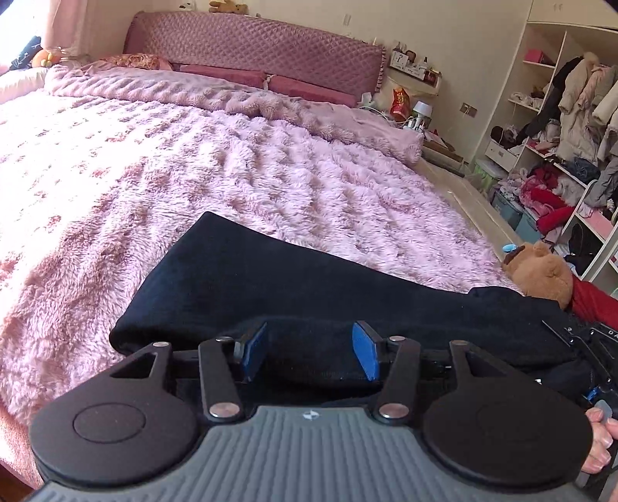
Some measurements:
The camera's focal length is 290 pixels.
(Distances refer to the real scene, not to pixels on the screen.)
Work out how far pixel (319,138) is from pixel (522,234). About 69 in apart.
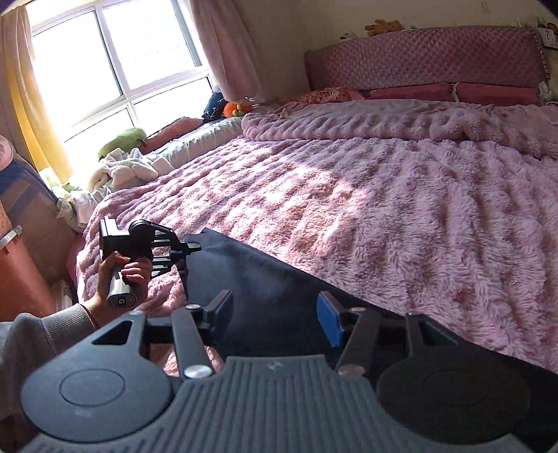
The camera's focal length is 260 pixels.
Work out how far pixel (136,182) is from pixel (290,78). About 58 in apart.
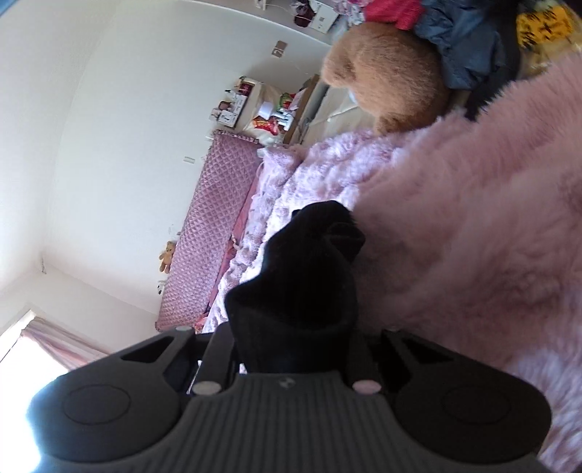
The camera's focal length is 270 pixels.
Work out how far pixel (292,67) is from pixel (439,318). About 99 in apart.
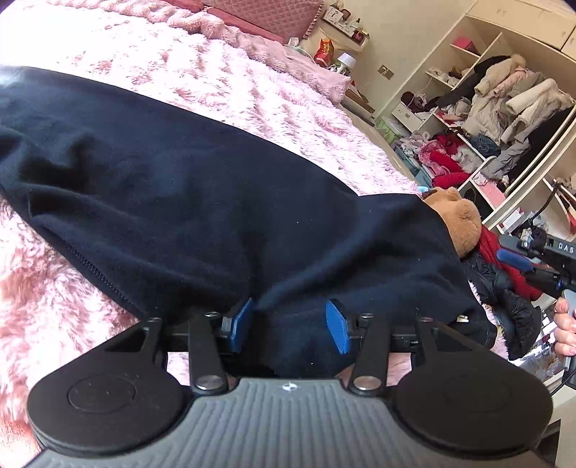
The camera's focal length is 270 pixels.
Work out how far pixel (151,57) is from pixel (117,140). About 10 in apart.
